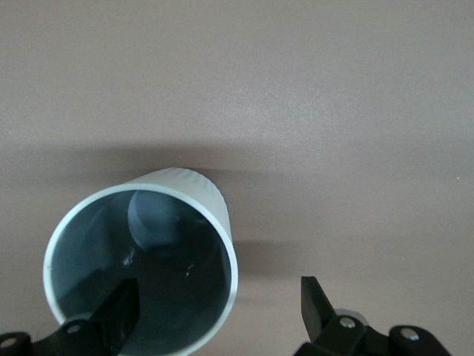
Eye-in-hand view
> Up or down, and how much, to bring the fingers in line with the cup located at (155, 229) in the wrist camera picture (centimeters)? Just the number. Use signs: + is up.
+1.6
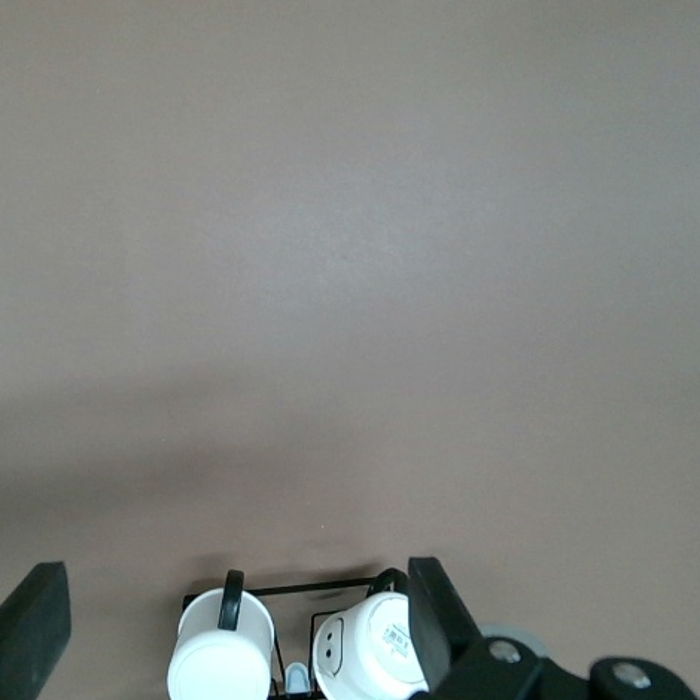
> Up or down, and how much, to bring the fingers in line with the cup located at (219, 670) in the wrist camera picture (centimeters)? Just the number. Use signs: + is up.
-23.5
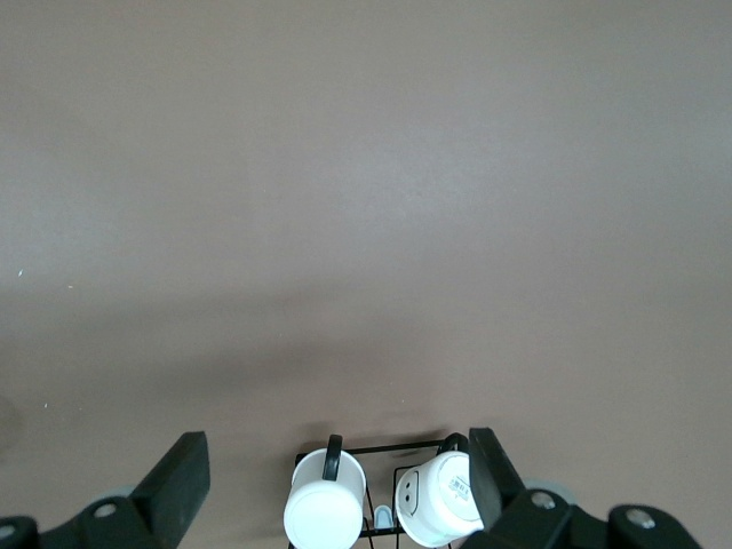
> Up or down, and how much, to bring the fingers in line with the cup located at (324, 509) in the wrist camera picture (centimeters)? Just the number. Positive means up.
-22.9
